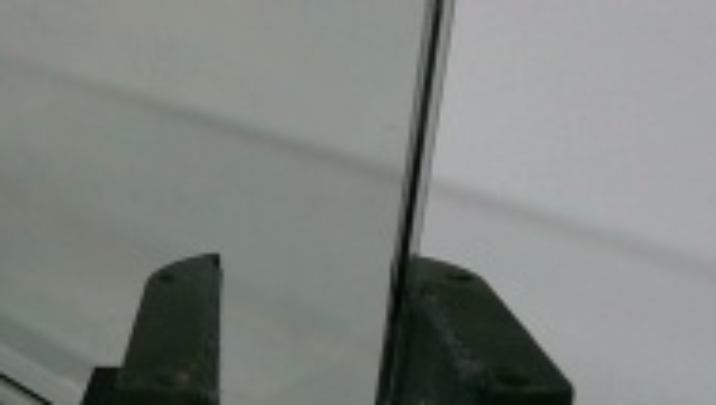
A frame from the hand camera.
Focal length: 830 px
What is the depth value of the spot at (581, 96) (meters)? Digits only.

0.258

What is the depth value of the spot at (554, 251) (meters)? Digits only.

0.219

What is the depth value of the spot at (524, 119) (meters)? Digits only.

0.254

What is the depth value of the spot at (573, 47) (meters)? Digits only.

0.273

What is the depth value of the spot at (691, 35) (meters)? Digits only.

0.270

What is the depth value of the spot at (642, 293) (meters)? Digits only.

0.208

